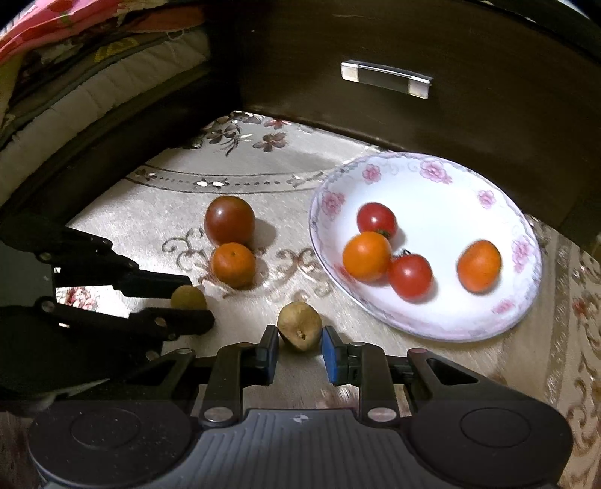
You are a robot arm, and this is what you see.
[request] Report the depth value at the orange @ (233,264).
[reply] 7.1 inches.
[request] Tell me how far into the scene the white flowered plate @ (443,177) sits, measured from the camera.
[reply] It's roughly 8.9 inches from the lens.
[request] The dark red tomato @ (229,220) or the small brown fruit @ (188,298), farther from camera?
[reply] Probably the dark red tomato.
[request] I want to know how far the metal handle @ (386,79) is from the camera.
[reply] Estimated at 8.2 inches.
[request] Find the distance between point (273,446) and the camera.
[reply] 1.8 inches, roughly.
